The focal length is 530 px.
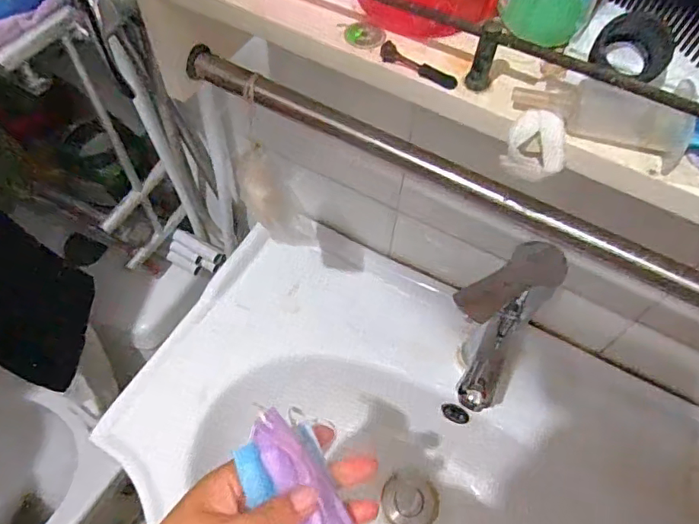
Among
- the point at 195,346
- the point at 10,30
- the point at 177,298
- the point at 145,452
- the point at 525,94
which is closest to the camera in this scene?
the point at 525,94

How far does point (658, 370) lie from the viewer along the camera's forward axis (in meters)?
0.54

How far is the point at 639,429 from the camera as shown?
1.872 ft

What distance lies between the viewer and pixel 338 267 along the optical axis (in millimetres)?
641

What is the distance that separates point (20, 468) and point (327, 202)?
3.199 ft

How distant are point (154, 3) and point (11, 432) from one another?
1091mm

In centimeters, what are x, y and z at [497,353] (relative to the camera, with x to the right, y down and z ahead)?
(12.8, 7.9, 46.0)

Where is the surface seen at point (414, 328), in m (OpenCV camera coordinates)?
(0.076, 0.078, 0.625)

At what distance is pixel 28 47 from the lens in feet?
1.61

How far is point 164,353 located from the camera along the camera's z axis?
0.58m

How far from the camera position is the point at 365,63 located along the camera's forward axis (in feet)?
0.89

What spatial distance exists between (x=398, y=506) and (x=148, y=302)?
0.50 meters

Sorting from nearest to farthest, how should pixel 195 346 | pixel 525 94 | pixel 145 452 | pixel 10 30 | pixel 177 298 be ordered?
pixel 525 94
pixel 10 30
pixel 145 452
pixel 195 346
pixel 177 298

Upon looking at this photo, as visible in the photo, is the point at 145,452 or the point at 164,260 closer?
the point at 145,452

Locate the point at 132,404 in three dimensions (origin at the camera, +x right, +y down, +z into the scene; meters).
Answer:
(-0.221, 0.145, 0.541)

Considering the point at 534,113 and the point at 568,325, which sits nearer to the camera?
the point at 534,113

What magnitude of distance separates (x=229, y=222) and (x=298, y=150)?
0.21 meters

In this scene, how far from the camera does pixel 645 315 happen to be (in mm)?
513

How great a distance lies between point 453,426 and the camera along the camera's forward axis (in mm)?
630

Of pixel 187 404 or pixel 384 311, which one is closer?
pixel 187 404

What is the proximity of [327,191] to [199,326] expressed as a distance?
0.687ft

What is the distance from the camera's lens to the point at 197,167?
701 mm

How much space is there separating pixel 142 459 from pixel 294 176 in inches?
13.24
